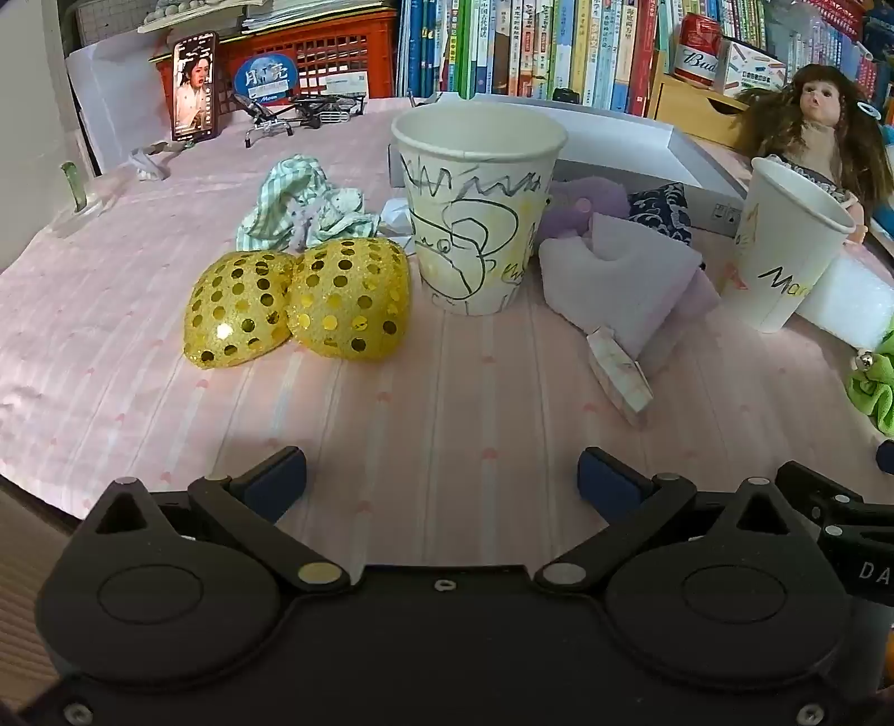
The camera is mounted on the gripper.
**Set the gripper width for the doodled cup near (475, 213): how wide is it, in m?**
0.061 metres

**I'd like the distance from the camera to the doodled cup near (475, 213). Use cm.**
The doodled cup near (475, 213) sits about 15.8 centimetres away.

